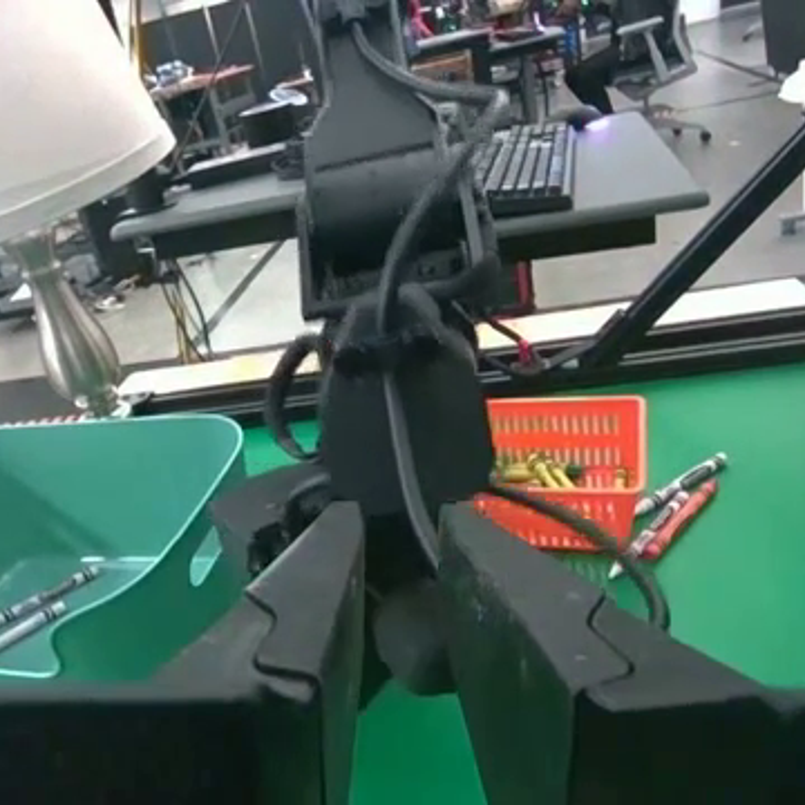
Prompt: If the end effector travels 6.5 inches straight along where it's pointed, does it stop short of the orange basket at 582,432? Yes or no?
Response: Yes.

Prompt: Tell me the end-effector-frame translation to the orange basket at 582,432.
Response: You'd move 165 millimeters to the right, 138 millimeters down and 388 millimeters forward.

